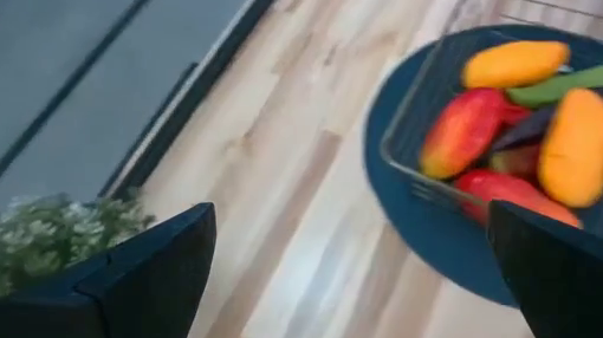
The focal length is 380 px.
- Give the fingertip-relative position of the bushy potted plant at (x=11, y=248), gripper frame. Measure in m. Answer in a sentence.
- I can touch the bushy potted plant at (x=11, y=248) with my fingertips by moving 0.24m left, 0.11m down and 0.14m forward.
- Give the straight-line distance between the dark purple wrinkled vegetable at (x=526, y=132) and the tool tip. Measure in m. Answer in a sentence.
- Measured from the fingertips, the dark purple wrinkled vegetable at (x=526, y=132) is 0.39m away.
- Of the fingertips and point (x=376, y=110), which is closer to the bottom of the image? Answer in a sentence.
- The fingertips are closer to the bottom edge than point (x=376, y=110).
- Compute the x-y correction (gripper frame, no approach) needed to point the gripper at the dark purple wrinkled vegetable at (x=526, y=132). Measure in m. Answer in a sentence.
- Aligning the claw with the dark purple wrinkled vegetable at (x=526, y=132) in the gripper's frame takes 0.22m right and 0.07m down.
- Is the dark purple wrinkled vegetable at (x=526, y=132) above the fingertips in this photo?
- Yes.
